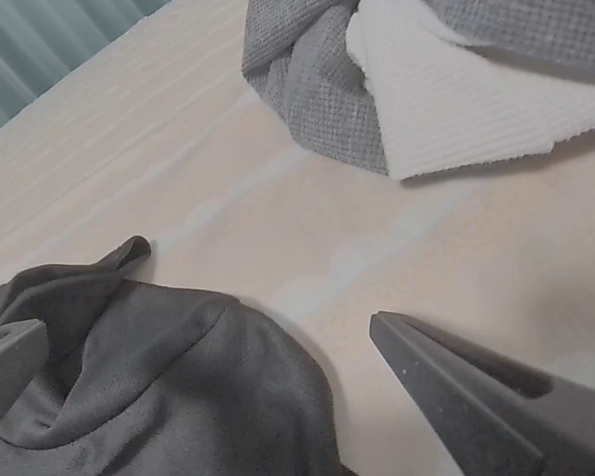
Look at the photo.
From the viewpoint of this photo, the spot at pixel (470,44) is 10.6 centimetres away.
The segment joining the spot at pixel (470,44) and the spot at pixel (479,124) has a length of 2.7 centimetres.
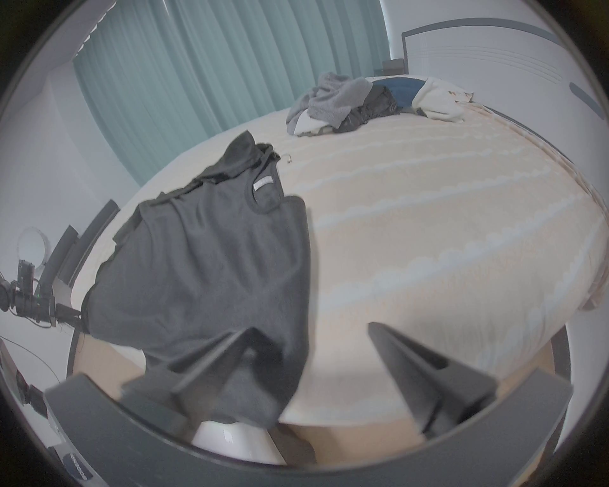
From the viewpoint of this photo, the spot at pixel (245,97) is 111.4 centimetres away.
The segment joining the spot at pixel (280,218) and the spot at pixel (325,285) has a length of 8.5 centimetres.
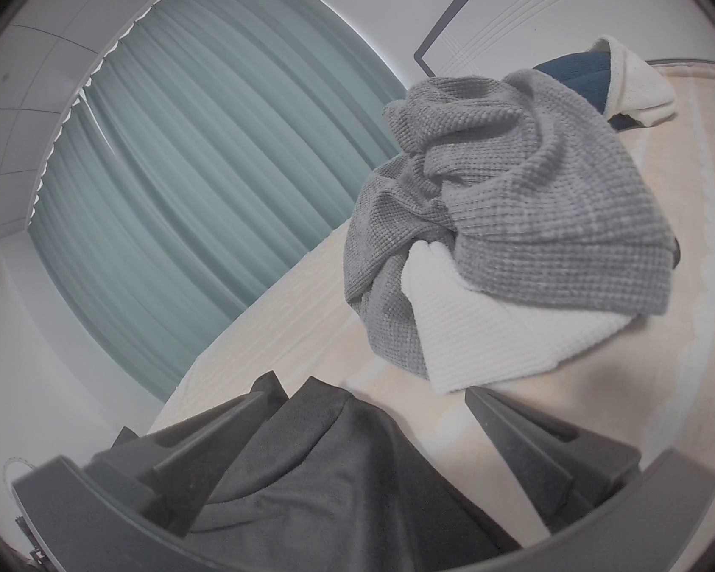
From the viewpoint of this photo, the spot at pixel (248,262) is 130.3 centimetres away.
The segment joining the spot at pixel (248,262) and the spot at pixel (297,249) has a length of 32.9 centimetres.
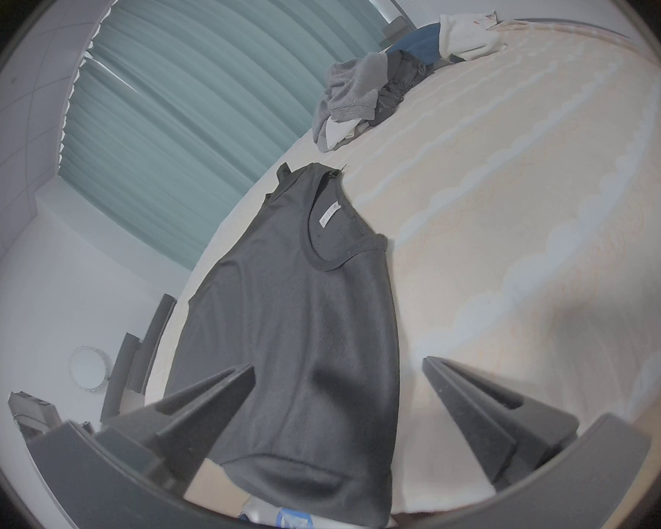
From the viewpoint of this photo, the spot at pixel (253,260) is 30.3 centimetres away.
The segment joining the spot at pixel (476,174) and the spot at pixel (300,250) has a length of 17.6 centimetres.
